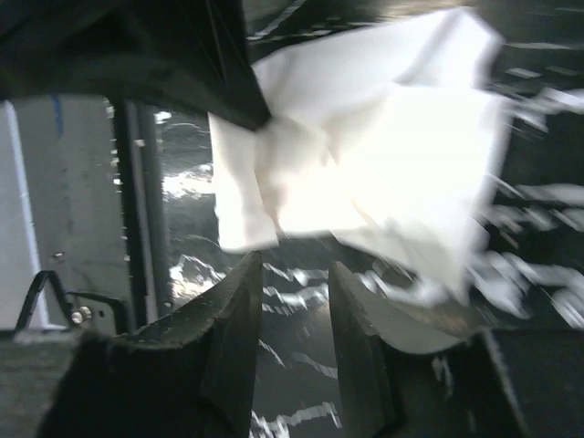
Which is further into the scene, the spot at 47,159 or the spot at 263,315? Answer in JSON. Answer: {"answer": "spot at 47,159"}
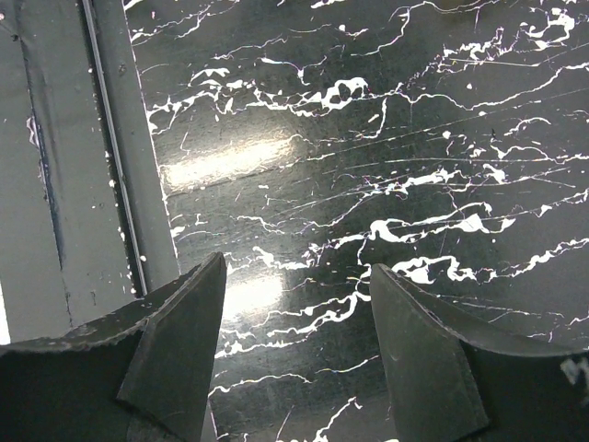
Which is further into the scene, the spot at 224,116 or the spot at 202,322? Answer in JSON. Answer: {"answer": "spot at 224,116"}
